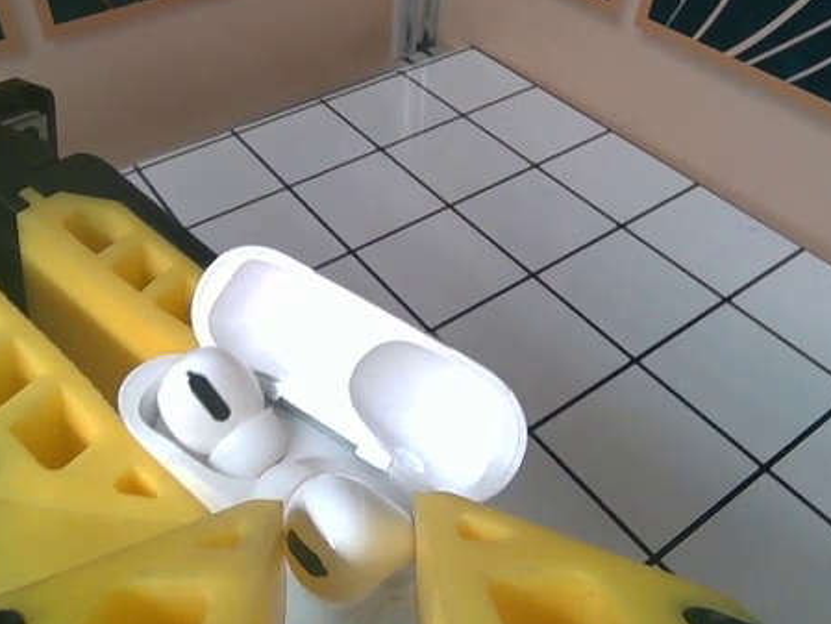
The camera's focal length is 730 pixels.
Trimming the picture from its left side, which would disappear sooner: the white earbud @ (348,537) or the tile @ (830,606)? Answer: the white earbud
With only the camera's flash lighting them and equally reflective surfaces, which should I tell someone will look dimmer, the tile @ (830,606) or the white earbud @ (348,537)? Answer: the tile
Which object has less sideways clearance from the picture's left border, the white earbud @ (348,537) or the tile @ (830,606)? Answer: the white earbud
